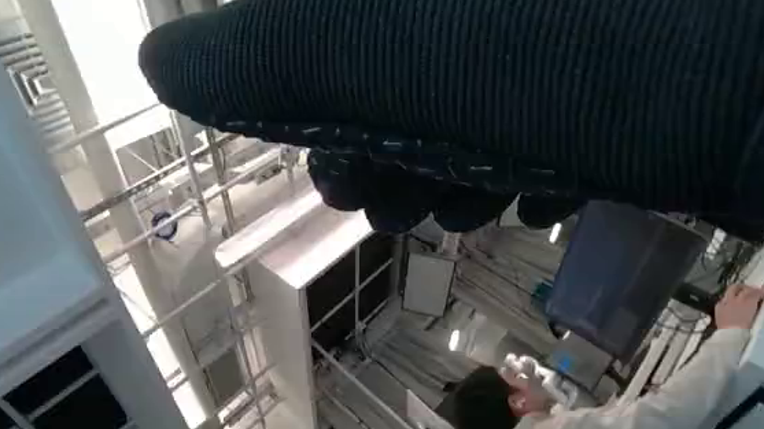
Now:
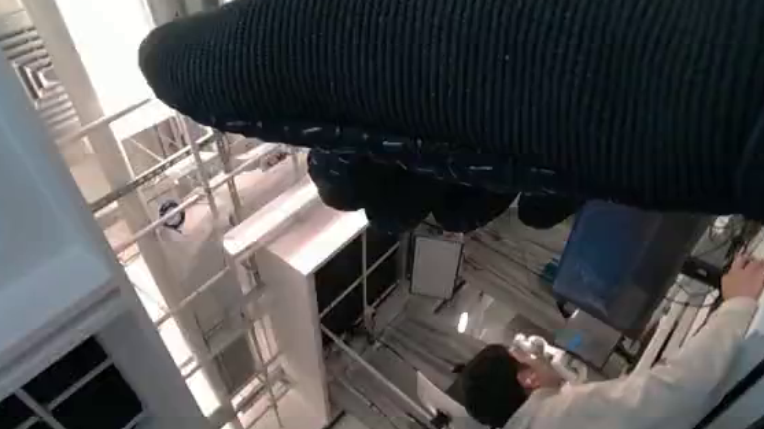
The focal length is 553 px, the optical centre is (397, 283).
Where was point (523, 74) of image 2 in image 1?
on the gripper
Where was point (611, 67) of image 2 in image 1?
on the gripper
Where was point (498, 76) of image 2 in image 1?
on the gripper
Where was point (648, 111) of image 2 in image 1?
on the gripper
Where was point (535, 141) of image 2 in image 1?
on the gripper
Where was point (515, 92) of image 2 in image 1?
on the gripper
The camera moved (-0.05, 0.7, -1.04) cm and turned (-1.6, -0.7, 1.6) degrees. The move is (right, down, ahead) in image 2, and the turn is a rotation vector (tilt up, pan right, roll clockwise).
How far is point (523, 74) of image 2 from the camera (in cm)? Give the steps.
Match in image 1: it moves with the camera, so can't triangulate
Depth by eye ≈ 6.3 cm
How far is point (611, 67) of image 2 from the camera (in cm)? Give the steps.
Match in image 1: it moves with the camera, so can't triangulate
Depth by eye ≈ 5.9 cm
